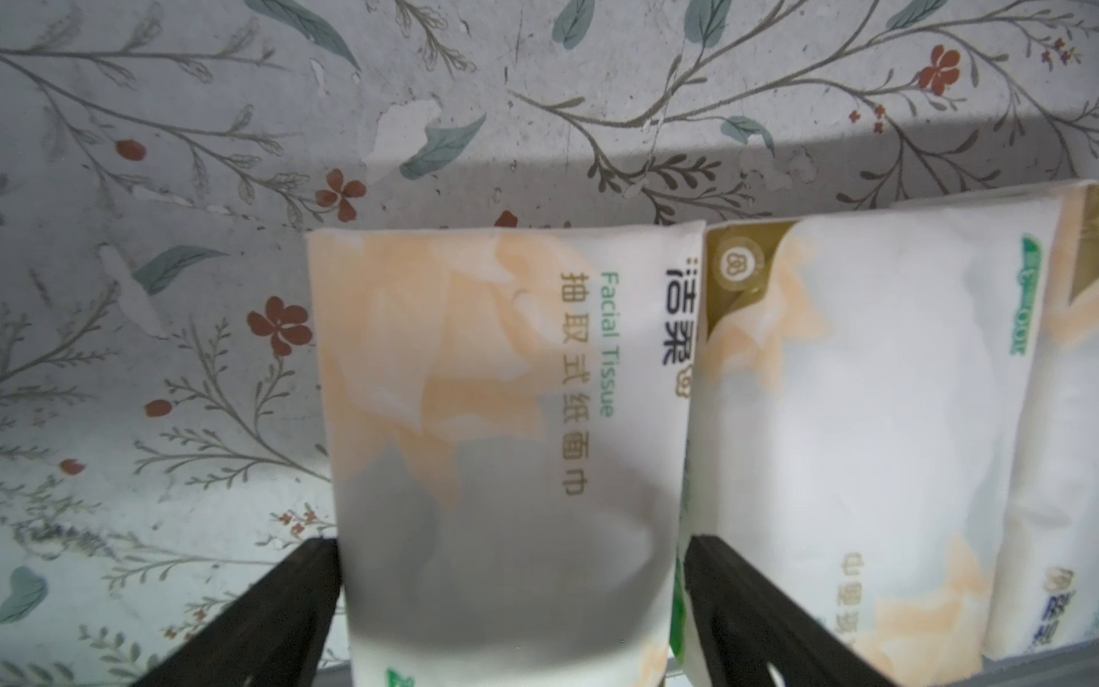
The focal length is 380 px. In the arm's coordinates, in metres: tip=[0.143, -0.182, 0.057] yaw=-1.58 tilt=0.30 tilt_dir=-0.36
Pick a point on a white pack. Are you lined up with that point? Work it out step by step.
White pack: pixel (872, 316)
Where the gripper would land: (510, 457)
Error right in the image ≈ 0.081 m
Error up in the image ≈ 0.055 m
Image right, in the arm's axes = (cos(yaw), sin(yaw)) = (cos(-1.58), sin(-1.58)) = (-0.009, -1.000)
Image up, in the arm's axes = (-sin(yaw), cos(yaw)) = (1.000, -0.009)
Move = error right × image right + error up × image up = 0.081 × (-0.009, -1.000) + 0.055 × (1.000, -0.009) = (0.054, -0.081) m
Target = tip + move = (0.143, -0.182) + (0.054, -0.081) = (0.197, -0.263) m
Distance to move = √(0.054² + (-0.081)²) = 0.097 m
Lined up (within 0.02 m)? 0.097 ≥ 0.02, so no
